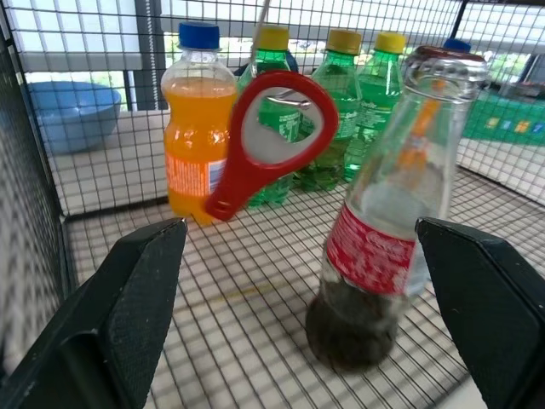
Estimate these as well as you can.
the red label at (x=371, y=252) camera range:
0.154 m
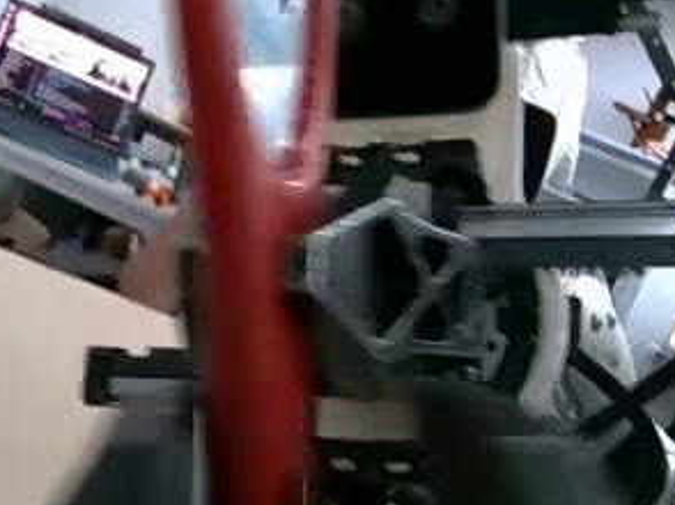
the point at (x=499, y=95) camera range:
0.172 m
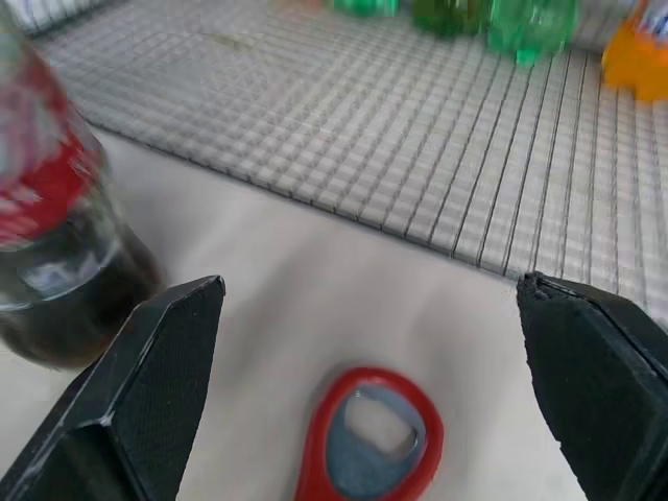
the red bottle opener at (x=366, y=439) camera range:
0.141 m
